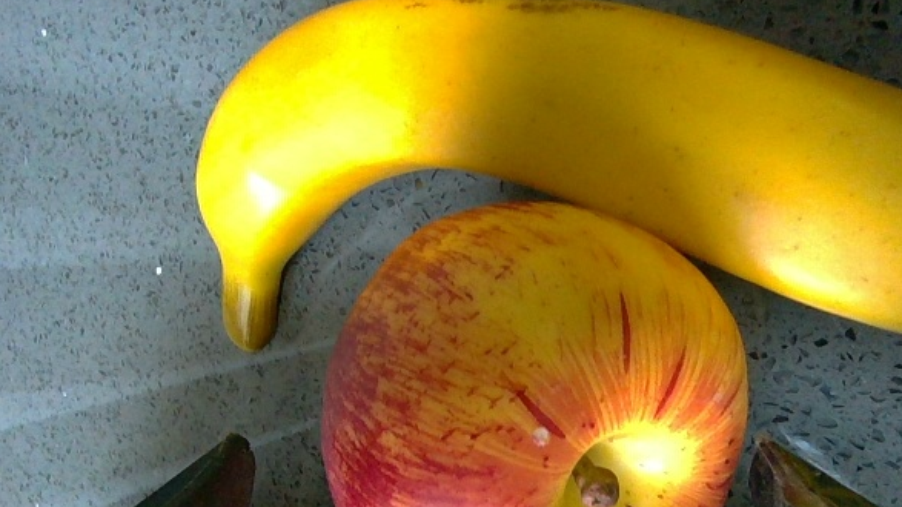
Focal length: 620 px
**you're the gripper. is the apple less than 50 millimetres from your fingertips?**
yes

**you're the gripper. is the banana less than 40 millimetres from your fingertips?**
no

